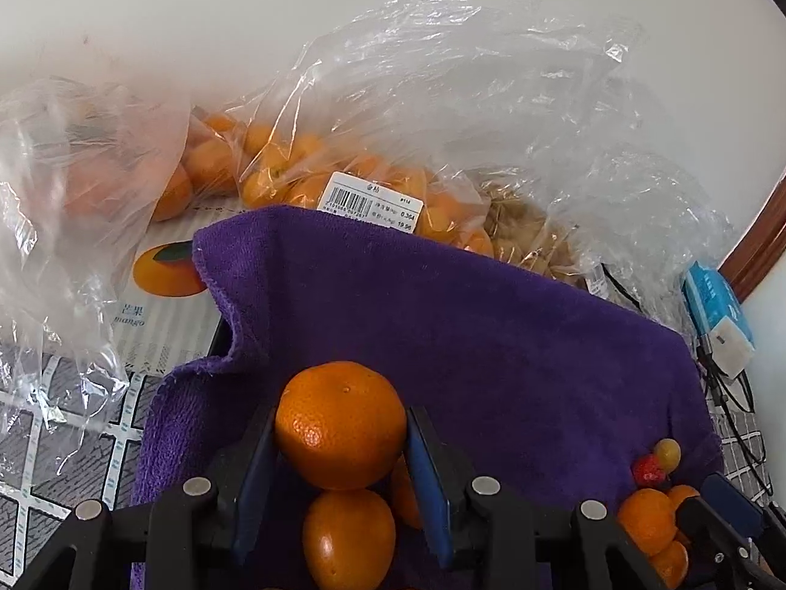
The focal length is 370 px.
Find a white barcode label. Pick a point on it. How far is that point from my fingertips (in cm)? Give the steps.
Where the fingertips would meet: pixel (339, 417), depth ≈ 13.1 cm
White barcode label: pixel (347, 196), depth ≈ 20.7 cm
Forward = object depth - fingertip depth = 20.7 - 13.1 = 7.6 cm
Right of the fingertips ≈ 0.5 cm
Down from the fingertips ≈ -10.6 cm
Straight-line distance = √(forward² + right² + down²) = √(7.6² + 0.5² + (-10.6)²) = 13.1 cm
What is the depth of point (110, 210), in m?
0.14
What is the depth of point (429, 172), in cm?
21.9
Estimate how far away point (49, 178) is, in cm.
12.6
